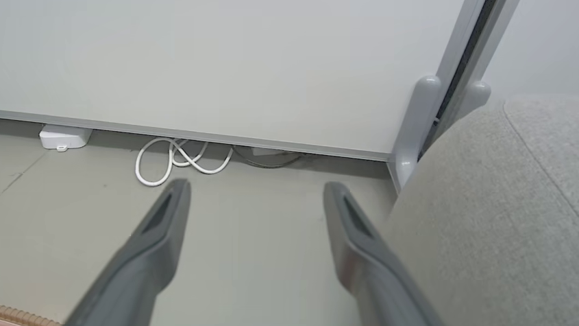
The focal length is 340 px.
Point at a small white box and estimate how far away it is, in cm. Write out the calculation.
Pixel: (59, 136)
Opposite edges: (40, 136), (87, 141)
Size in the image = sqrt((87 - 40)^2 + (141 - 136)^2) = 47 px
Physical size ≈ 9.7 cm
Distance from the camera = focal length * physical size / size in the image = 340 * 9.7 / 47 = 70.2 cm
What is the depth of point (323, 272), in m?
0.530
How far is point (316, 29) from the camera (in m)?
0.514
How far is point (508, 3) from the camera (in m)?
0.455
